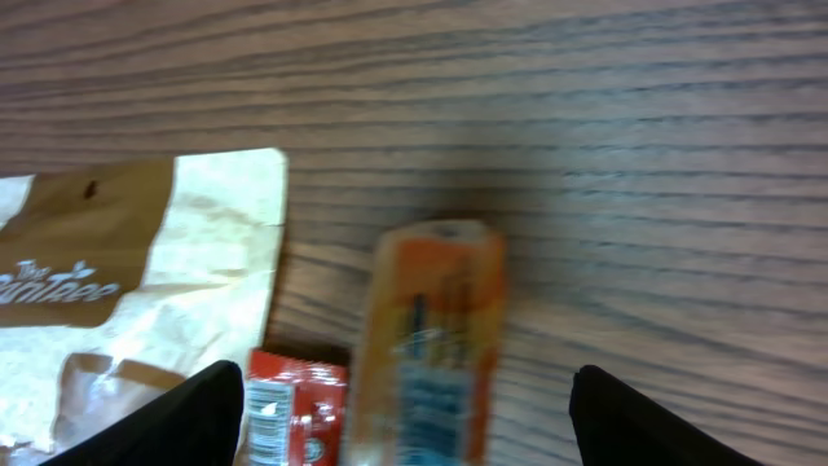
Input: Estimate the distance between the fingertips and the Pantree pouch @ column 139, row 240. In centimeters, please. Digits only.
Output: 11.1
